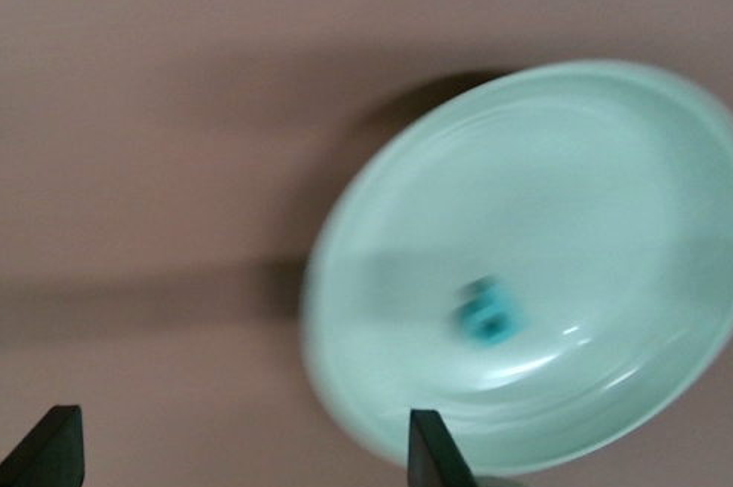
Measure how far the mint-green plate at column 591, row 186 sits above or below the gripper's centerline in the wrist view. Use millimeters. Format: JSON Use signs: + is down.

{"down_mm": -62}

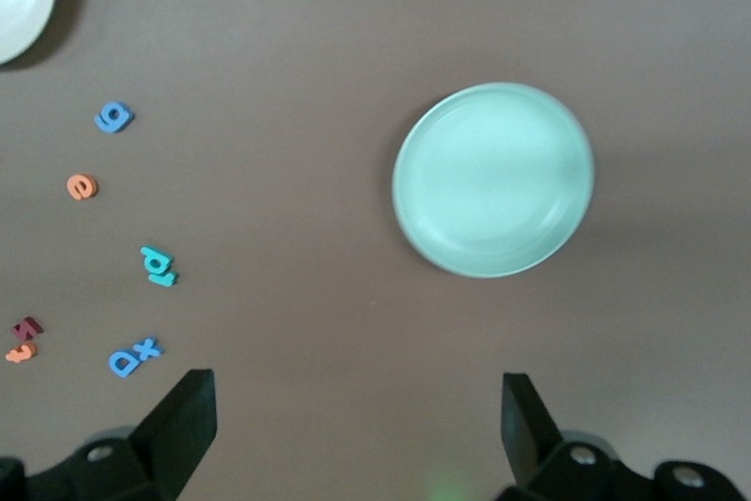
Measure how far the mint-green plate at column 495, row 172 sits above or below the gripper's centerline in the wrist view. Use millimeters. Format: JSON Count down as positive.

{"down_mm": -55}

